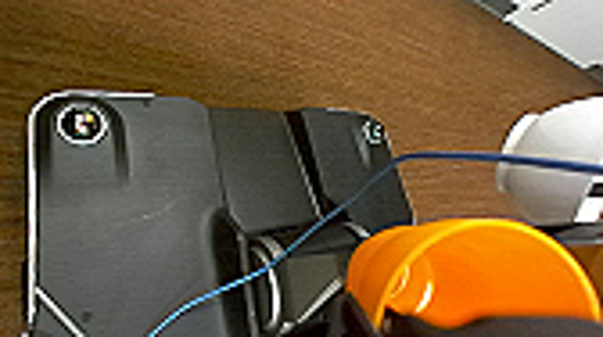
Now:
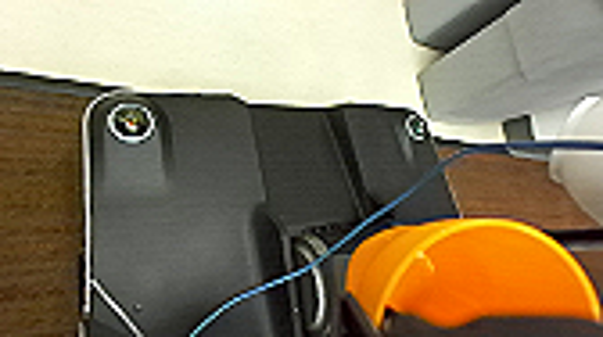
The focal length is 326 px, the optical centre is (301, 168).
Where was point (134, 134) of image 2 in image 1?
[85, 138]
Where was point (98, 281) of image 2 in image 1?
[44, 291]
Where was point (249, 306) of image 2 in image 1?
[205, 310]
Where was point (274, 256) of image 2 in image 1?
[231, 259]
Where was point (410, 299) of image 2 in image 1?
hidden
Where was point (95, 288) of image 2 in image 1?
[41, 299]
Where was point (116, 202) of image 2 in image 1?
[64, 207]
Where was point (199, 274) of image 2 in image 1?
[153, 279]
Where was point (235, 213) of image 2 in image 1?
[191, 217]
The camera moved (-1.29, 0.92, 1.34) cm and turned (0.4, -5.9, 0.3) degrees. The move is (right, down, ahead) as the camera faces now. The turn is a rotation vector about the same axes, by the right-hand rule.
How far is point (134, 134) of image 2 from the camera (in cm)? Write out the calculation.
Match in image 1: (85, 138)
Lens distortion: small
Corrected for the turn = (85, 138) rotated by (-0.4, 5.9, -0.3) degrees = (130, 143)
Parallax in y = 143 − 134 = 9 px, too small to triangulate
Depth ≈ 42.8 cm
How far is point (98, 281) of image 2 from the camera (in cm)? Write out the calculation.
Match in image 1: (44, 291)
Lens distortion: small
Corrected for the turn = (44, 291) rotated by (-0.4, 5.9, -0.3) degrees = (95, 286)
Parallax in y = 286 − 281 = 5 px, too small to triangulate
Depth ≈ 36.0 cm
